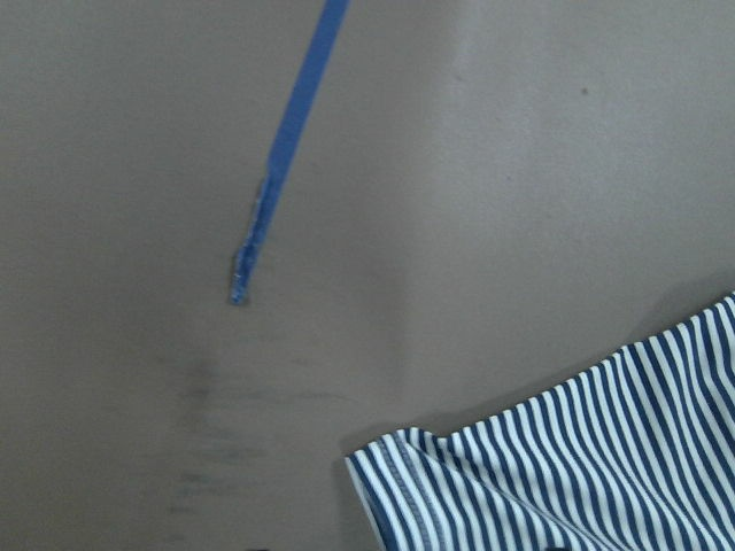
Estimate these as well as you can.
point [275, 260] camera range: 219 millimetres
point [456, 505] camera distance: 211 millimetres
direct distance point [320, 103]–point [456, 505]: 175 millimetres
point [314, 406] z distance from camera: 214 millimetres
